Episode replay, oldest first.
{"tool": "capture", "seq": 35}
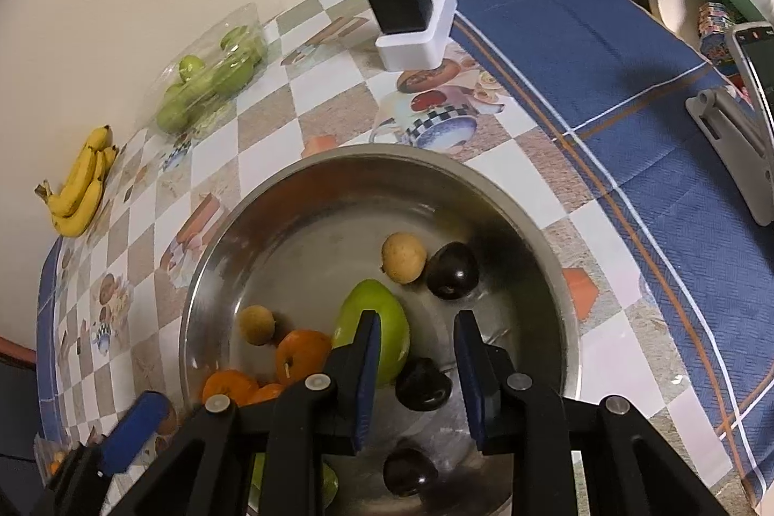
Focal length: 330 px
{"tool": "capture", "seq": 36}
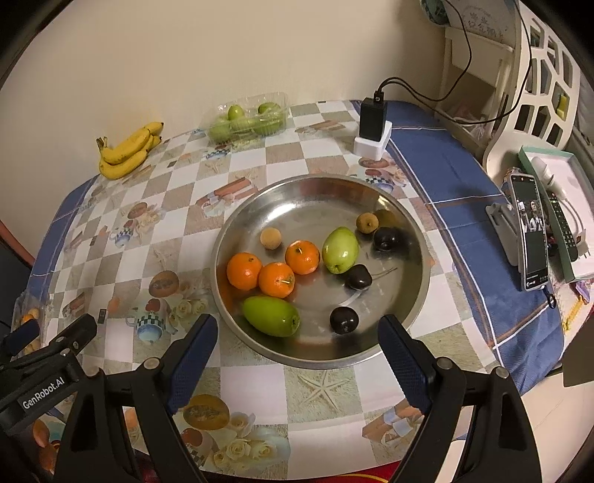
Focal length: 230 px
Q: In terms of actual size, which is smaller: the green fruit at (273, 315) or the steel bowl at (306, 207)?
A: The green fruit
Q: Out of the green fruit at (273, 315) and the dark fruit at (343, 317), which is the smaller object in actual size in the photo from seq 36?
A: The dark fruit
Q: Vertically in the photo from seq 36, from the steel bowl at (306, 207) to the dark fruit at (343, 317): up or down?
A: Down
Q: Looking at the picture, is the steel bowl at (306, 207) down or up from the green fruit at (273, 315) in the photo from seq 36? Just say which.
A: Up
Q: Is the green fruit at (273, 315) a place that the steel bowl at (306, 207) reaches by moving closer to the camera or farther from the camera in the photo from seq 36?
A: Closer
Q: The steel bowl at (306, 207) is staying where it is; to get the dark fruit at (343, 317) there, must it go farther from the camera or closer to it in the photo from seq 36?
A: Farther
